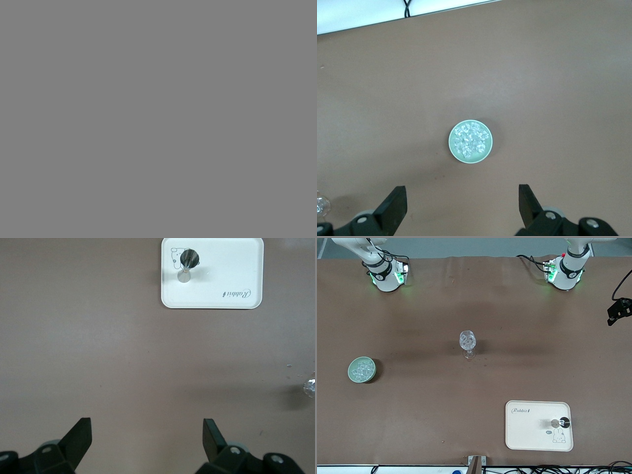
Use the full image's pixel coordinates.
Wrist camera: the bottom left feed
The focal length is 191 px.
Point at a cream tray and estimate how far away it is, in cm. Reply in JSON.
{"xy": [236, 267], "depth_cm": 58.0}
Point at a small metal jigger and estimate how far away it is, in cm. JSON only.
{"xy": [189, 260], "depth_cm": 46.6}
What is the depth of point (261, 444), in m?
0.618
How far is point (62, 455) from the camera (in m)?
0.101
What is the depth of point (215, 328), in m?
0.594
